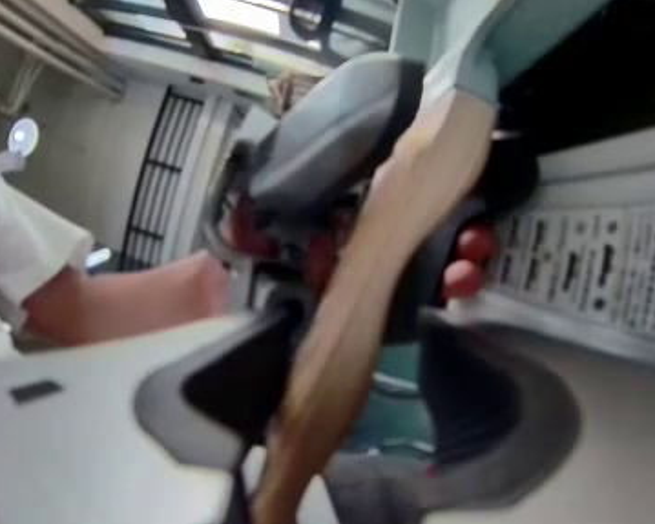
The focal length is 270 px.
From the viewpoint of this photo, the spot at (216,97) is 13.5 feet away.
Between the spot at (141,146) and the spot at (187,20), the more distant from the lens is the spot at (141,146).
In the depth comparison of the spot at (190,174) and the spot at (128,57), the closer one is the spot at (128,57).
